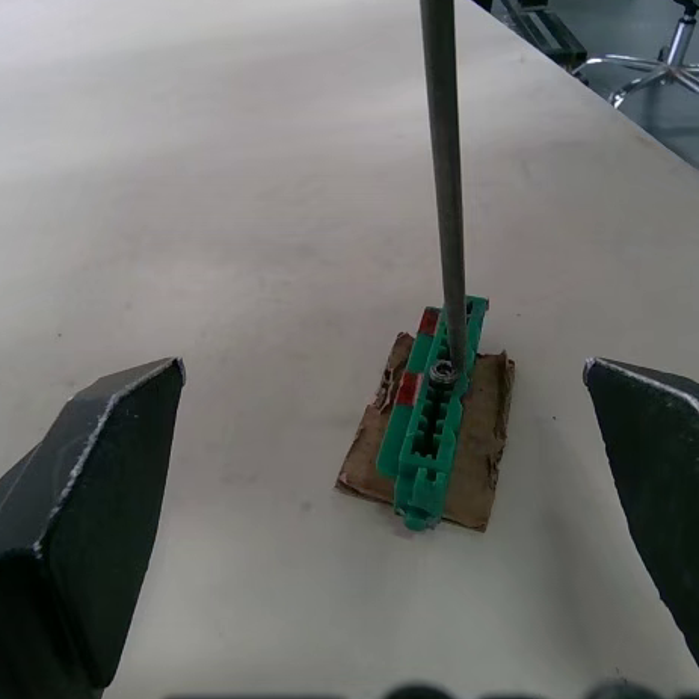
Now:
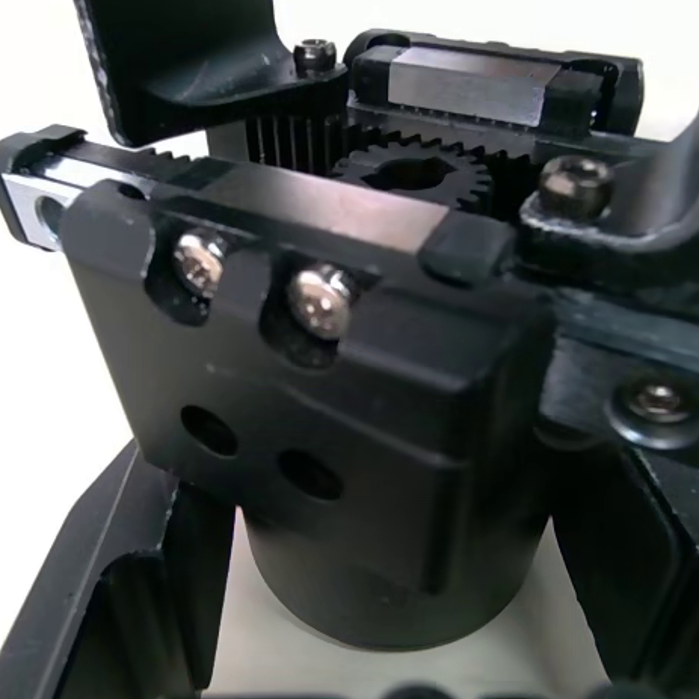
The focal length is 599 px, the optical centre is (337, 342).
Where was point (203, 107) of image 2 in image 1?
moved
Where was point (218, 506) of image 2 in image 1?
on the gripper
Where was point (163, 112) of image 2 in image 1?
moved
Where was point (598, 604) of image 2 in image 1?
on the gripper
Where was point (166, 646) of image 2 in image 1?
on the gripper
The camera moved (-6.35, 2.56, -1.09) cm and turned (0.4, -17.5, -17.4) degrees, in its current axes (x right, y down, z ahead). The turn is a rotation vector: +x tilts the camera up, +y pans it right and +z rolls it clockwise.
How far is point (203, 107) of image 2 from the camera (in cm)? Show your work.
Same point in image 1: it moved, so can't triangulate
Depth ≈ 6.4 cm
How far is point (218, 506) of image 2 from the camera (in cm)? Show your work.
Same point in image 1: it moves with the camera, so can't triangulate
Depth ≈ 7.4 cm
